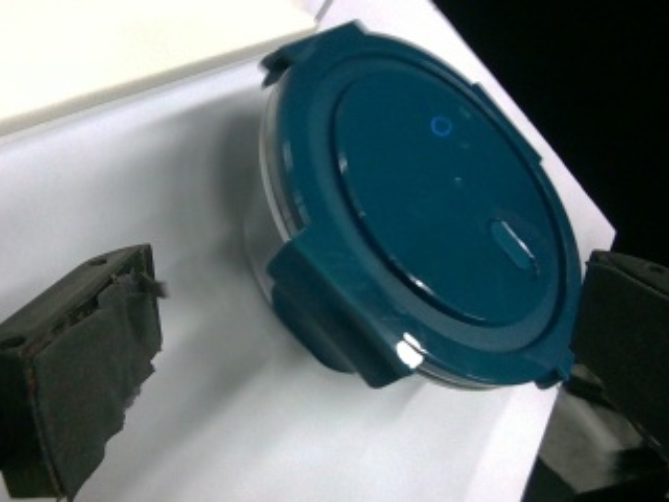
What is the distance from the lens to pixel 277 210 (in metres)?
0.14

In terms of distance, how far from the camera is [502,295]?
160 millimetres

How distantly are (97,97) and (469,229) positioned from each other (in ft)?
0.50

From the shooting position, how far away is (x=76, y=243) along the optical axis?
16.1cm

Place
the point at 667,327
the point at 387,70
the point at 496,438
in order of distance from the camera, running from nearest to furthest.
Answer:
the point at 667,327, the point at 387,70, the point at 496,438

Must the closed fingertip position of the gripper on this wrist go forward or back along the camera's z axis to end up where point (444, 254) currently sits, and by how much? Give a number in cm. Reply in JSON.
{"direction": "forward", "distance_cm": 4.0}

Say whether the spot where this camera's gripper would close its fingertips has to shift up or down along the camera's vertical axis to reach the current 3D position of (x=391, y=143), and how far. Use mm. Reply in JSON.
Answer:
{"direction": "up", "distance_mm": 47}

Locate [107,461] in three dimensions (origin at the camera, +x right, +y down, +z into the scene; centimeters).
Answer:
(-7.0, 6.5, 13.7)

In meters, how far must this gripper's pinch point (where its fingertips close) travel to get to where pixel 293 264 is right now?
0.03

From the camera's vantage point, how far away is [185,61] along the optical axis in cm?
20.8

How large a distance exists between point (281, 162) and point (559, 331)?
0.12 m

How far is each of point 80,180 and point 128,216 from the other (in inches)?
0.87

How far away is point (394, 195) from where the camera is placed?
0.506 ft

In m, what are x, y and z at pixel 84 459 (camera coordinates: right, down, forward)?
(-0.039, 0.032, 0.069)

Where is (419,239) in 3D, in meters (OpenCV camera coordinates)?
(0.028, -0.004, 0.151)

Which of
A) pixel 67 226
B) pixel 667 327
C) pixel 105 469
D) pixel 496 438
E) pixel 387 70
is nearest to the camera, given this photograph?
pixel 667 327

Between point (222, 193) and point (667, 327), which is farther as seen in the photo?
point (222, 193)

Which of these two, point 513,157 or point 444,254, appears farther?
point 513,157

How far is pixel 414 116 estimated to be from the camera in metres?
0.18

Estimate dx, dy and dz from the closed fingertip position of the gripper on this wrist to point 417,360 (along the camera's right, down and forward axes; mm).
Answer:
(17, 24, 17)

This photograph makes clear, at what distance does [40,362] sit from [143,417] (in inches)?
3.86

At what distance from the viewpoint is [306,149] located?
0.14m

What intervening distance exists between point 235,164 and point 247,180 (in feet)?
0.03

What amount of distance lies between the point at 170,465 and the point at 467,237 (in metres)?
0.13

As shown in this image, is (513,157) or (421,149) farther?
(513,157)

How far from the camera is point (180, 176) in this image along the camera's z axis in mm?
196

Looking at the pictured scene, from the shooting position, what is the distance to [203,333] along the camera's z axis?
170mm
